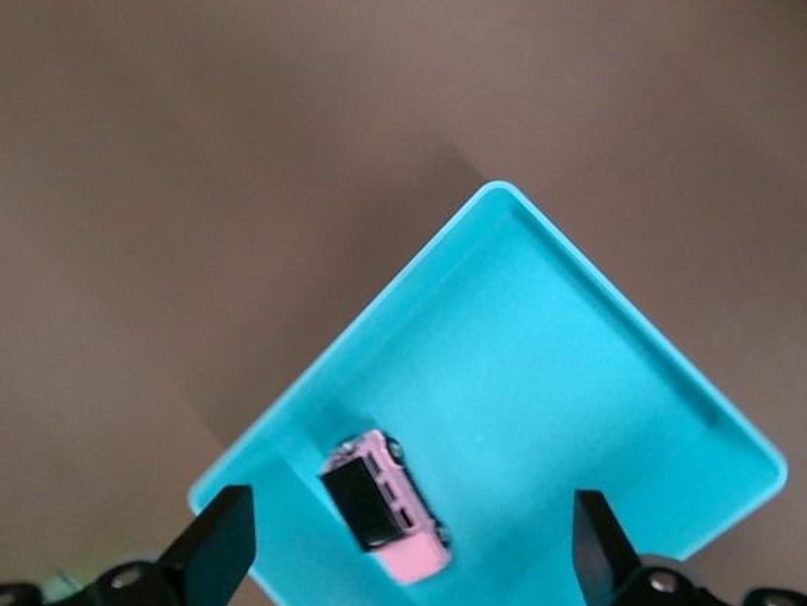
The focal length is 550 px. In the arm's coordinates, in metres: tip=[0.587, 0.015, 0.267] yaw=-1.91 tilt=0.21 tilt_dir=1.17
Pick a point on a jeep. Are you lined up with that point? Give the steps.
Jeep: at (385, 510)
Where the gripper would land: (508, 345)
Gap right in the picture ≈ -0.088 m
Gap up in the picture ≈ -0.120 m
Picture right, in the arm's axes = (cos(yaw), sin(yaw)) = (cos(-1.91), sin(-1.91)) = (-0.333, -0.943)
Picture up, in the arm's axes = (-sin(yaw), cos(yaw)) = (0.943, -0.333)
Move = gap right × picture right + gap up × picture up = -0.088 × (-0.333, -0.943) + (-0.120) × (0.943, -0.333) = (-0.084, 0.123) m
New position = tip + move = (0.587, 0.015) + (-0.084, 0.123) = (0.503, 0.138) m
Distance to move = √((-0.084)² + 0.123²) = 0.149 m
Lined up (within 0.02 m)? 0.149 ≥ 0.02, so no
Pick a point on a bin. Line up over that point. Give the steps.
Bin: at (642, 357)
Where the gripper would land: (508, 345)
Gap right in the picture ≈ 0.098 m
Gap up in the picture ≈ -0.007 m
Picture right, in the arm's axes = (cos(yaw), sin(yaw)) = (cos(-1.91), sin(-1.91)) = (-0.333, -0.943)
Picture up, in the arm's axes = (-sin(yaw), cos(yaw)) = (0.943, -0.333)
Move = gap right × picture right + gap up × picture up = 0.098 × (-0.333, -0.943) + (-0.007) × (0.943, -0.333) = (-0.039, -0.090) m
New position = tip + move = (0.587, 0.015) + (-0.039, -0.090) = (0.548, -0.075) m
Distance to move = √((-0.039)² + (-0.090)²) = 0.098 m
Lined up before the move (within 0.02 m)? 0.098 ≥ 0.02, so no
